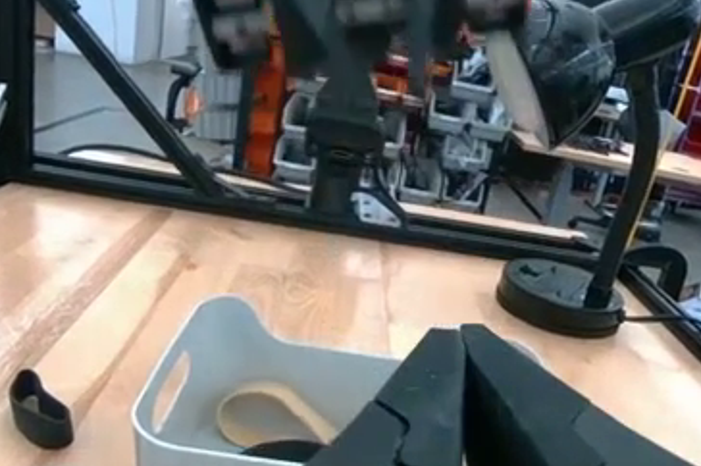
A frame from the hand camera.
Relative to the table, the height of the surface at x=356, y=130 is 11.5 centimetres.
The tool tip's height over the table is 19.9 centimetres.
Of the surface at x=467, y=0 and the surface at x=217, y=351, the surface at x=467, y=0 is higher.
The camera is 25.2 centimetres above the table.
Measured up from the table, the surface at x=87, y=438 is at 0.0 centimetres.
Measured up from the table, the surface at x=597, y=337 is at 0.0 centimetres.
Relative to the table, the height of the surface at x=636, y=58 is 25.0 centimetres.
